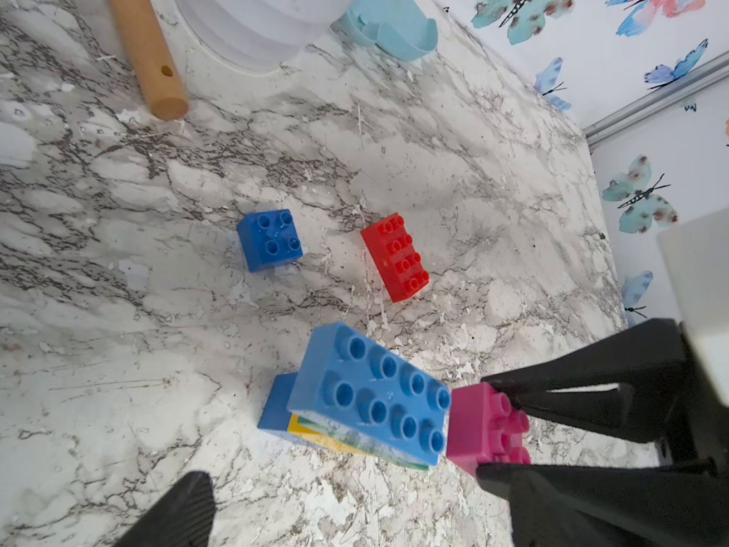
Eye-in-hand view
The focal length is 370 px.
> How far into the scene is the red brick seen at (394,257), counting from the camera in centimetres? Tell me briefly.
The red brick seen at (394,257) sits 30.9 cm from the camera.
> is pixel (97,229) behind the pink brick seen at (488,428) depth-wise
yes
> Taking pixel (467,463) as the closer one, how much farther is pixel (636,236) in centimetres? Tell me briefly.
Pixel (636,236) sits deeper in the scene than pixel (467,463), by 60.0 cm.
